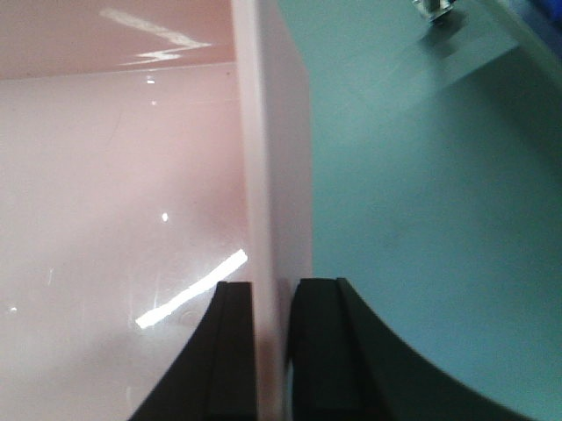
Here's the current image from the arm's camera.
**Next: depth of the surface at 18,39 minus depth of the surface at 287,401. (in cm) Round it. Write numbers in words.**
Ten centimetres.

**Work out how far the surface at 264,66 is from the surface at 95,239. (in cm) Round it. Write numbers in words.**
Fifteen centimetres.

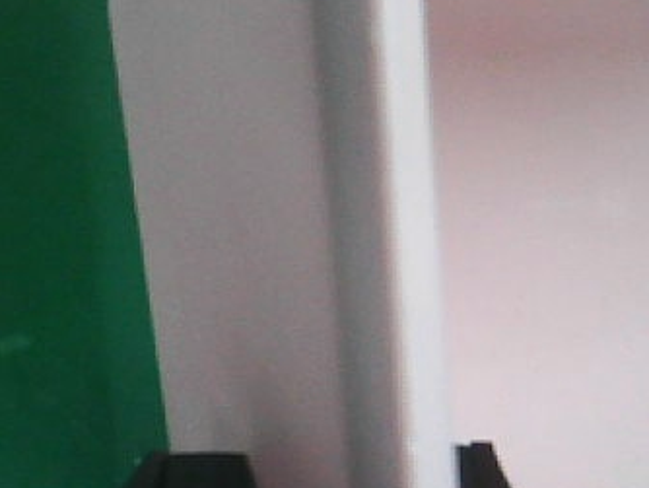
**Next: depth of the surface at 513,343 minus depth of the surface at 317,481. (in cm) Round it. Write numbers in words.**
Eleven centimetres.

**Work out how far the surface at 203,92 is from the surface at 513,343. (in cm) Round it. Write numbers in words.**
Eleven centimetres.

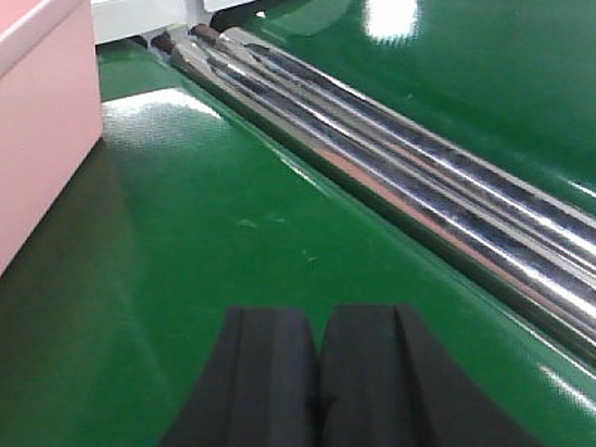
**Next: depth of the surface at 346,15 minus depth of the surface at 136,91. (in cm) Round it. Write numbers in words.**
Eleven centimetres.

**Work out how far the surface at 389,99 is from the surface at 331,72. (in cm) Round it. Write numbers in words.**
Six centimetres.

